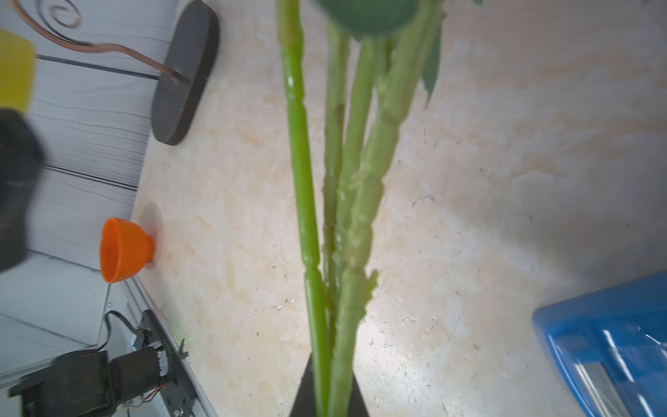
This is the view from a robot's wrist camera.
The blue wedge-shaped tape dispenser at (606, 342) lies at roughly 10.9 centimeters from the camera.
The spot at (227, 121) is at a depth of 33.5 centimeters.
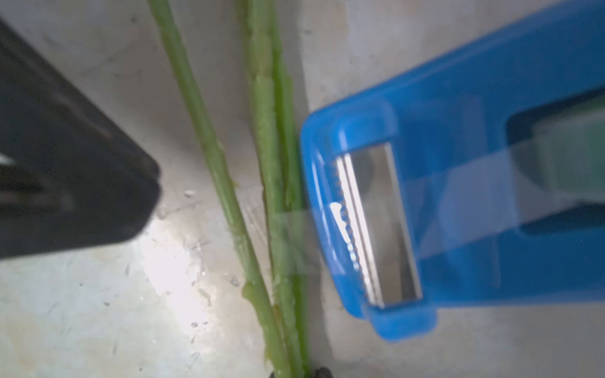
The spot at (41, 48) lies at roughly 8.4 centimeters from the camera.
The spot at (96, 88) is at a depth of 8.4 centimeters.
